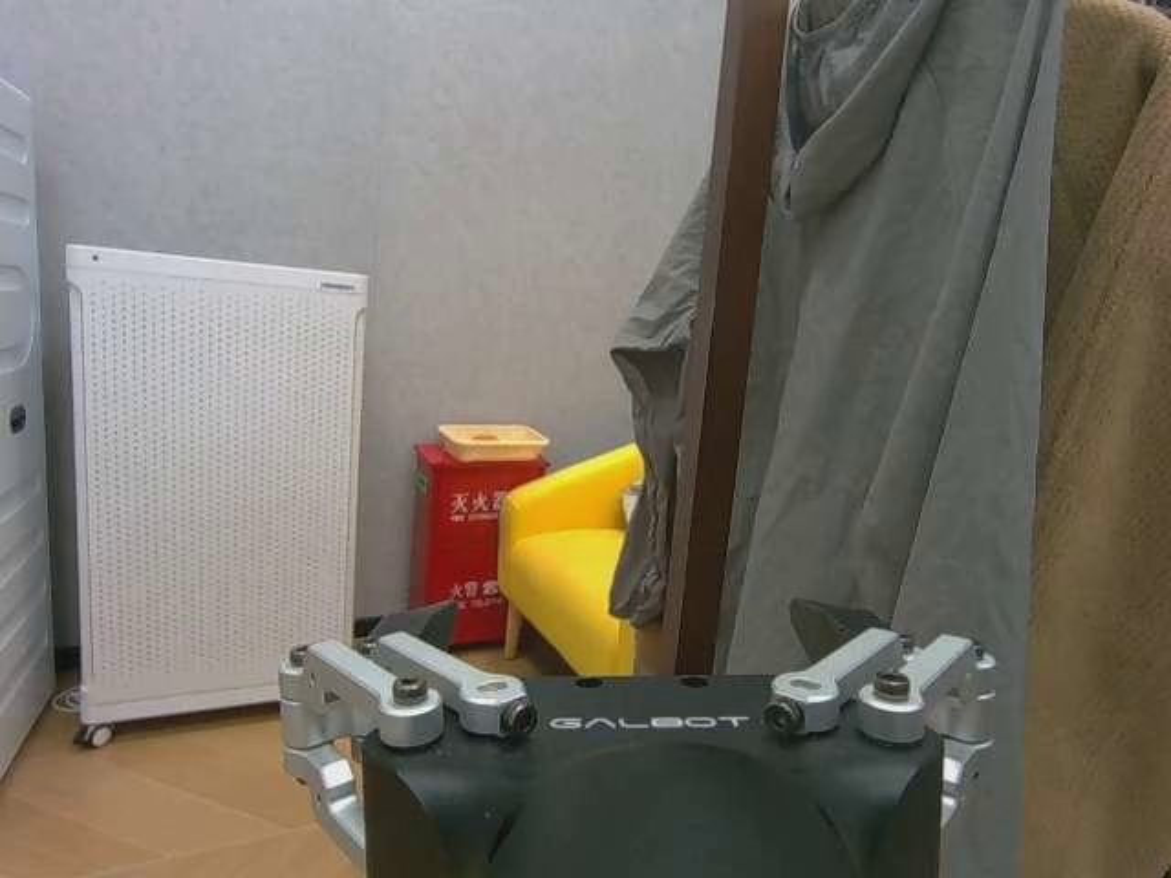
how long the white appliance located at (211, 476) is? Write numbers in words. One hundred three centimetres
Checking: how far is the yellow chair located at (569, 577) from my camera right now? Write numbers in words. One hundred seventy-seven centimetres
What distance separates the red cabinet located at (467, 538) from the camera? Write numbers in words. Two hundred eight centimetres
